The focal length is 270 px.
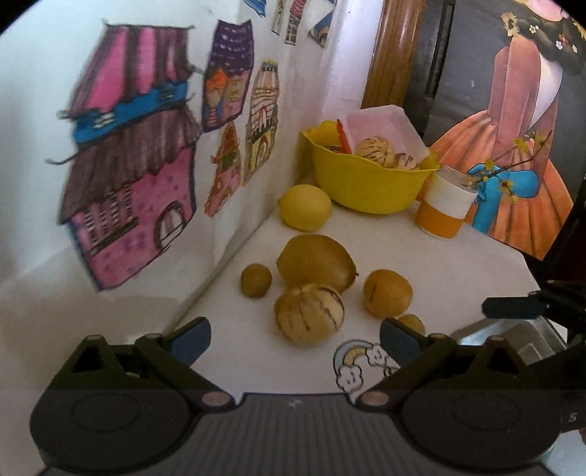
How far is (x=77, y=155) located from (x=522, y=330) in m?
0.417

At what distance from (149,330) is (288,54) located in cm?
26.1

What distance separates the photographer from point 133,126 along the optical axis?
0.270ft

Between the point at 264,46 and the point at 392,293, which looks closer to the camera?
the point at 264,46

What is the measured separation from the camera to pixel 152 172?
104 millimetres

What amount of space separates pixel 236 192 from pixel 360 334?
15.1 centimetres

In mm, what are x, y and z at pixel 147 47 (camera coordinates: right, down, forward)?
(-54, -76, 66)

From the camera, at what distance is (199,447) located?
0.139 feet

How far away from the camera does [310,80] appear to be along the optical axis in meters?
0.320

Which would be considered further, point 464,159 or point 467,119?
point 464,159

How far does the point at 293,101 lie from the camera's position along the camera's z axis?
0.926 ft

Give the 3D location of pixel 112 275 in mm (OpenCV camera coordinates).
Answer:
(-81, 9, 101)

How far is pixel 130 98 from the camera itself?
2.92 inches

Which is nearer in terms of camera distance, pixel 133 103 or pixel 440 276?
pixel 133 103

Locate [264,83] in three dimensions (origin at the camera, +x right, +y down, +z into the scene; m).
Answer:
(-0.024, -0.134, 0.182)

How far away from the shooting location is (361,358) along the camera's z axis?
0.196m

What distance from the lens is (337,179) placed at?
357 millimetres

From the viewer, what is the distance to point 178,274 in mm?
150

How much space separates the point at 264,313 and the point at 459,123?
69.7cm

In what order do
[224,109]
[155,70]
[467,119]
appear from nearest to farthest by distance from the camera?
[155,70], [224,109], [467,119]

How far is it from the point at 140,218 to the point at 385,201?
323mm

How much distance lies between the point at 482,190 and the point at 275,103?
27.18 inches

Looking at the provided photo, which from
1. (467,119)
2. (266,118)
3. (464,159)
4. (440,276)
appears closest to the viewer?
(266,118)
